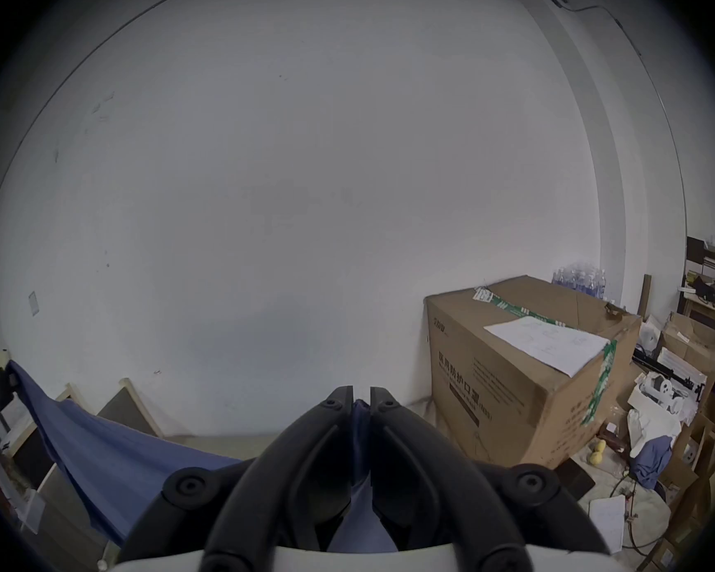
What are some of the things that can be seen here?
Cardboard boxes, blue cloth, bottles, paper, black gripper
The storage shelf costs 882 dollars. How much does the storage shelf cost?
The storage shelf costs 882 dollars.
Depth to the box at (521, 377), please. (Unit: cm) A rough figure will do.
about 37 cm
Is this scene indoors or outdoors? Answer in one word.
Indoors
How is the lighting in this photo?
Rather dim and grey
